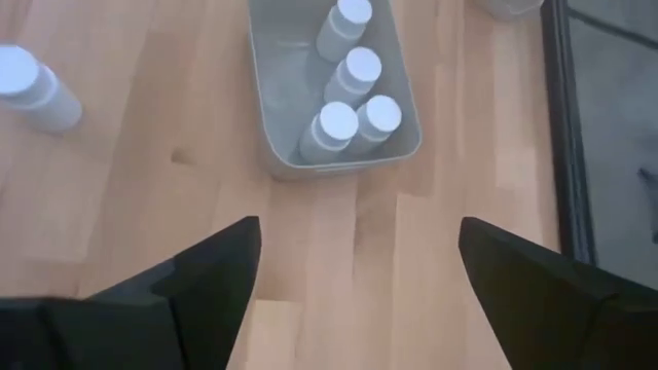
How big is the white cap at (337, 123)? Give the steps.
Real size ≈ 4.0 cm
Opposite edges: (337, 102), (337, 146)
Size in the image = 146 - 102 = 44 px
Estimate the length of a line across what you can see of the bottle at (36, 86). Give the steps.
Real size ≈ 3.6 cm
Opposite edges: (18, 110), (50, 69)
Size in the image = √((50 - 18)² + (110 - 69)²) = 52 px
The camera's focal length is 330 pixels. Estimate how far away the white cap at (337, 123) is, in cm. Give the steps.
Depth = focal length · real size / size in the image = 330 · 4.0 / 44 = 30.0 cm
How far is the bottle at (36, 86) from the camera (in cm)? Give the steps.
Depth = focal length · real size / size in the image = 330 · 3.6 / 52 = 22.8 cm
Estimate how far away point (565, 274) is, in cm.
6.7
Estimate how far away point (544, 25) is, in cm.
51.7
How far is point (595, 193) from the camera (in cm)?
168.8
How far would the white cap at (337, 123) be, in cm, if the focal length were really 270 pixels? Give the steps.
Depth = focal length · real size / size in the image = 270 · 4.0 / 44 = 24.5 cm
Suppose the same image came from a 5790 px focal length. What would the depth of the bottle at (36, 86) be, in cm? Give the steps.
Depth = focal length · real size / size in the image = 5790 · 3.6 / 52 = 400.8 cm
